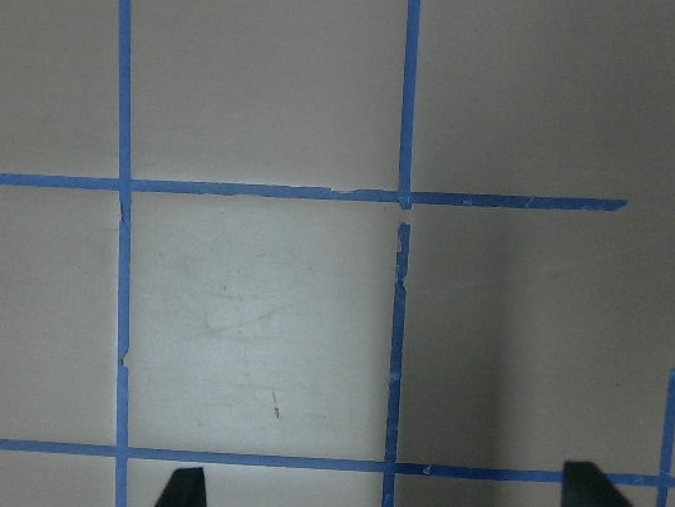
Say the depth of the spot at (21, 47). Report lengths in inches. 19 in
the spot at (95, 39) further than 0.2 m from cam Yes
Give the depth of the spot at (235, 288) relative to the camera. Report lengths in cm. 51 cm
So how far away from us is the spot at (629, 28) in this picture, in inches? 19 in
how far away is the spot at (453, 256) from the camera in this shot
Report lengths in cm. 50 cm
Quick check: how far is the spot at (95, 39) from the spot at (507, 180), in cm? 37 cm
